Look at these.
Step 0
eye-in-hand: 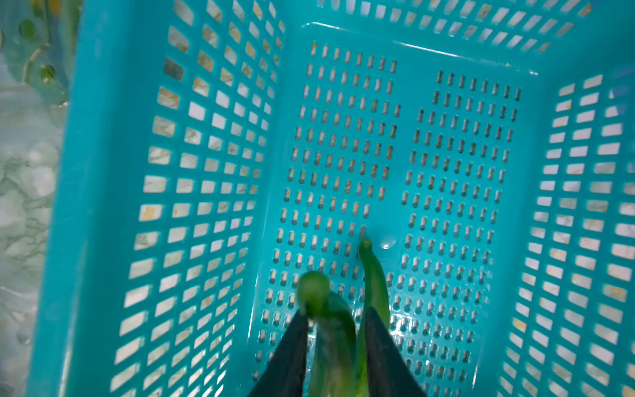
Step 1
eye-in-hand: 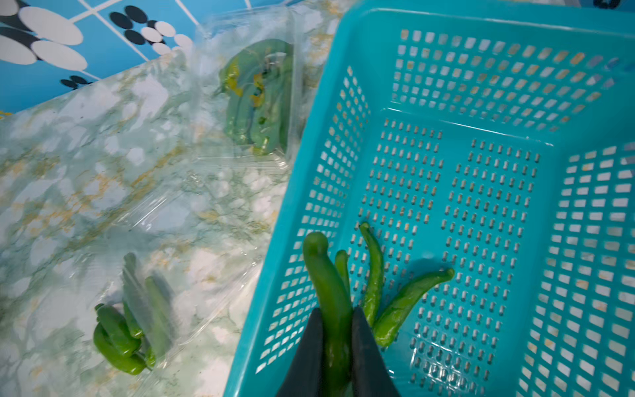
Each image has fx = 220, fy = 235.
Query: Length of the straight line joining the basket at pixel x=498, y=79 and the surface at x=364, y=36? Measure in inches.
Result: 4.8 in
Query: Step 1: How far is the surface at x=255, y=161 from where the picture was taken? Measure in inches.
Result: 11.6 in
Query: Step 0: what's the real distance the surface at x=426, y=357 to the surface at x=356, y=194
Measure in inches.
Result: 5.2 in
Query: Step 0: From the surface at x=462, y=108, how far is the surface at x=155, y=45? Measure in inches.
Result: 7.5 in
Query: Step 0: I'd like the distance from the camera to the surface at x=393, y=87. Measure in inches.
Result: 6.7 in
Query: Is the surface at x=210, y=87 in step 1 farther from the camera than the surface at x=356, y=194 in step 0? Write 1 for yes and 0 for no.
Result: 1
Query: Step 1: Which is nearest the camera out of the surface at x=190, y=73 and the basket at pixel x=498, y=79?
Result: the basket at pixel x=498, y=79
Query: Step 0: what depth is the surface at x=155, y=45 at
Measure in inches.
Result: 3.1 in
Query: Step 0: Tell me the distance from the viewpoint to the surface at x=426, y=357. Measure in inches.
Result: 6.9 in
